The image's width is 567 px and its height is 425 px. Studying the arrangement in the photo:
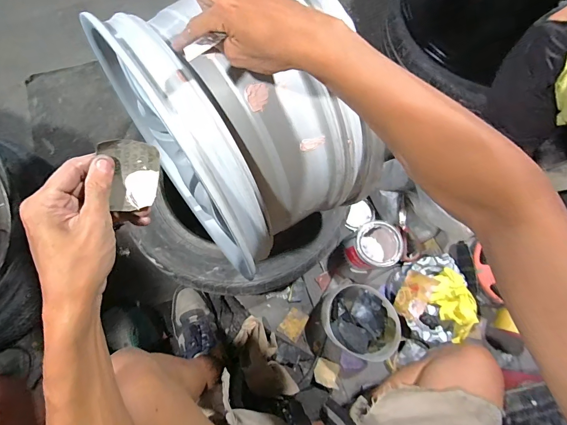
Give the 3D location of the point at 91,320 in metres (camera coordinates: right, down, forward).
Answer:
(-0.157, 0.088, 0.243)

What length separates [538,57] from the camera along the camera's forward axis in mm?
570

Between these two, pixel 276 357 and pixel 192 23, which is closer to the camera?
pixel 192 23

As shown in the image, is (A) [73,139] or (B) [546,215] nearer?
(B) [546,215]

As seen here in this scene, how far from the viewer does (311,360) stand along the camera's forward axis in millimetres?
775

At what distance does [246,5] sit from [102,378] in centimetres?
35.2

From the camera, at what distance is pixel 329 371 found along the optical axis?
77.8cm

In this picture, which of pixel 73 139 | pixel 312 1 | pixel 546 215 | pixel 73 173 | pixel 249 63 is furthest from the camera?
pixel 73 139

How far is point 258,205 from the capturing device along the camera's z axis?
1.277 feet

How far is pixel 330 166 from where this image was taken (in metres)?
0.453

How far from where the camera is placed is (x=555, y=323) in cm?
23.9

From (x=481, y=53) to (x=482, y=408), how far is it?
2.450ft

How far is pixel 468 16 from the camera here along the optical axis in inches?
30.78

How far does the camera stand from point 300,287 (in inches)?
32.29

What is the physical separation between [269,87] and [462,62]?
0.703 metres

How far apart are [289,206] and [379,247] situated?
41.5 cm

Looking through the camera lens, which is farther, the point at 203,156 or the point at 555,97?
the point at 555,97

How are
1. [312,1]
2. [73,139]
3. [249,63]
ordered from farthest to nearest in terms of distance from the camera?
1. [73,139]
2. [312,1]
3. [249,63]

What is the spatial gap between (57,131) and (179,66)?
0.744 meters

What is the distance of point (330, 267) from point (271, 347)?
249 millimetres

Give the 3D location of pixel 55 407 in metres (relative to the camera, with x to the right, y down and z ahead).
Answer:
(-0.175, 0.150, 0.226)

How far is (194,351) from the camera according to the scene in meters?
0.671

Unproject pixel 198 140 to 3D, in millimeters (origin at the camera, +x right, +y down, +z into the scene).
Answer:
(-91, -77, 328)
